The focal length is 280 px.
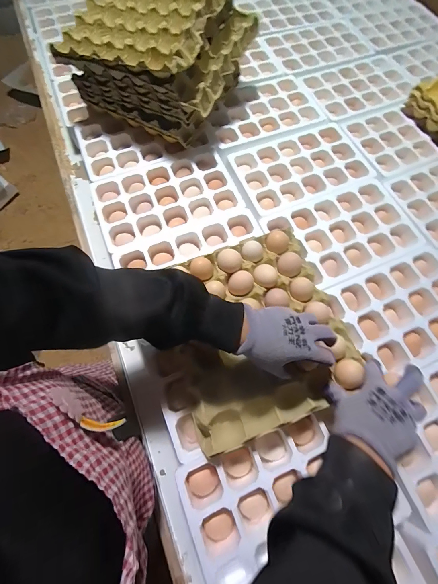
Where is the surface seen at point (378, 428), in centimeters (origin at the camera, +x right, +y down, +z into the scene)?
(17.6, 14.9, 32.5)

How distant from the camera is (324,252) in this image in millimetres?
553

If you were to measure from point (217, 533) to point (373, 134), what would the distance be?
34.56 inches

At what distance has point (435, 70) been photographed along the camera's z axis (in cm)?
77.0

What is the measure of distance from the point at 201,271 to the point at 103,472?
12.37 inches

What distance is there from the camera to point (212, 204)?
1.975 ft

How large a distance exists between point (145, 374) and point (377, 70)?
1.032 m

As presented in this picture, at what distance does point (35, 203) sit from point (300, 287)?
1812 mm

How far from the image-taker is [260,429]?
410mm

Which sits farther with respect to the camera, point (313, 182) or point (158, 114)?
point (313, 182)

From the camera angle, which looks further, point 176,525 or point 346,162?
point 346,162

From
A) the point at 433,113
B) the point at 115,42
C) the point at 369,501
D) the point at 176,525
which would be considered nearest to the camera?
the point at 369,501

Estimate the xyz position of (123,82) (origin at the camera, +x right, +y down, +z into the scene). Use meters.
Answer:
(-0.199, -0.438, 0.535)

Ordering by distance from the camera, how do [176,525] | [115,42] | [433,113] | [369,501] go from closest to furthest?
[369,501]
[176,525]
[115,42]
[433,113]

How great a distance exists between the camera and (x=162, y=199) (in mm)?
600

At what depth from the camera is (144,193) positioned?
0.589 metres

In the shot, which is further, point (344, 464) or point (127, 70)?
point (127, 70)

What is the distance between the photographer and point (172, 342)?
1.137 feet

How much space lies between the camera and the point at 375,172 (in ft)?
2.060

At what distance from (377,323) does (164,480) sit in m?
0.470

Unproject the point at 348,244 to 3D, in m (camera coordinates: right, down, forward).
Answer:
(0.262, -0.101, 0.562)

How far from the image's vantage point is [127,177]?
0.604 m

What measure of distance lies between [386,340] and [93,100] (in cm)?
82.7
